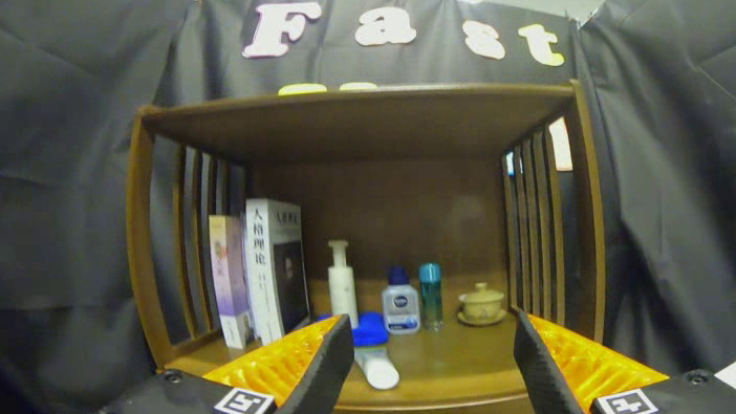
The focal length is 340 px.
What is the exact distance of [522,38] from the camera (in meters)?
0.959

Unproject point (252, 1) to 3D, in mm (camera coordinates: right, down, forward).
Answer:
(-470, -815, 979)

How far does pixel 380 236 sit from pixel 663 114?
36.41 inches

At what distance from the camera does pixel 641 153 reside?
2.629ft

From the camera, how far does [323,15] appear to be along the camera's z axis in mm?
970

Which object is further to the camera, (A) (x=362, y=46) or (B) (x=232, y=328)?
(A) (x=362, y=46)

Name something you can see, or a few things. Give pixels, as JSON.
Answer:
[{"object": "countertop", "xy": [446, 364]}]

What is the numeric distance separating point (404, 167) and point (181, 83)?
0.792 metres

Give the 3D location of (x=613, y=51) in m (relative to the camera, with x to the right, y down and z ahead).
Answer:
(0.846, -0.636, 0.868)

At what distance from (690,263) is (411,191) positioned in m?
0.811

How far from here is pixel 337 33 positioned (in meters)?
0.961

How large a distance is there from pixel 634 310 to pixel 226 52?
1.594 meters

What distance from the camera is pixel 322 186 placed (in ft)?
2.430

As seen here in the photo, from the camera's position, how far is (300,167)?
74.8cm

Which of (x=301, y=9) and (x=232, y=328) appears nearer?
(x=232, y=328)

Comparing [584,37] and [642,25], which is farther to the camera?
[584,37]

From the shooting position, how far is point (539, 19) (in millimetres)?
972

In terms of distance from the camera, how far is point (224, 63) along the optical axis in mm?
943
